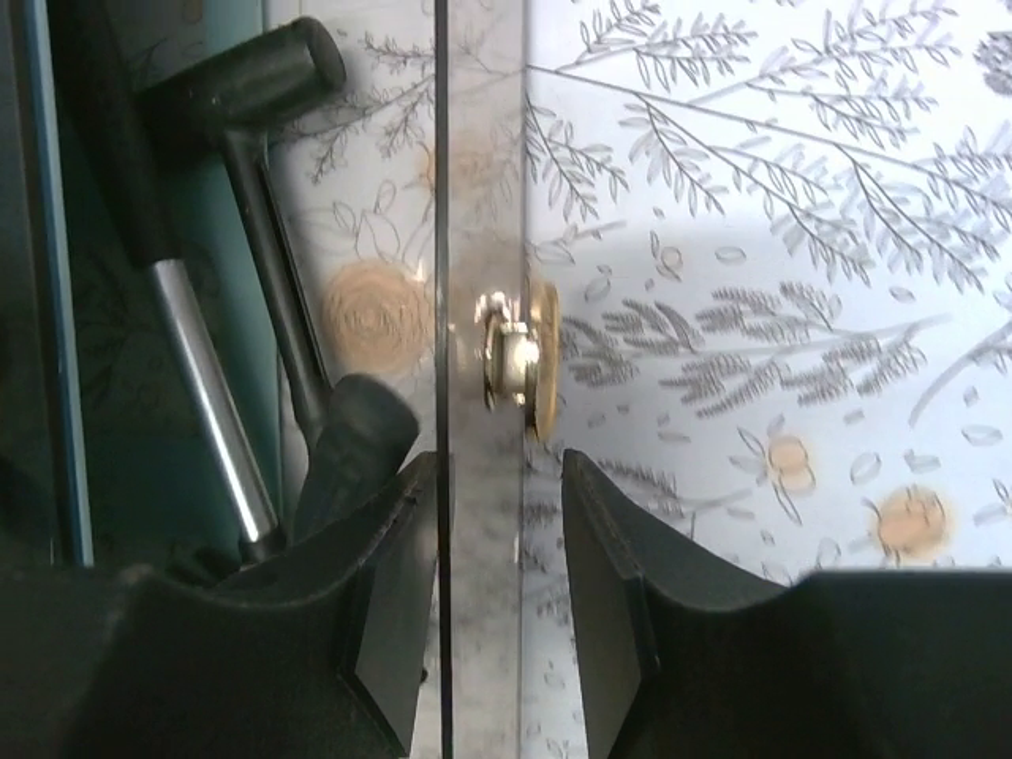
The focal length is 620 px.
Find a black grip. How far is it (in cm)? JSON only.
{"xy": [92, 83], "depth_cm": 17.7}
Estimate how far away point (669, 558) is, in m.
0.083
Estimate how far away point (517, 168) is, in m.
0.187
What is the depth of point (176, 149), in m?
0.199
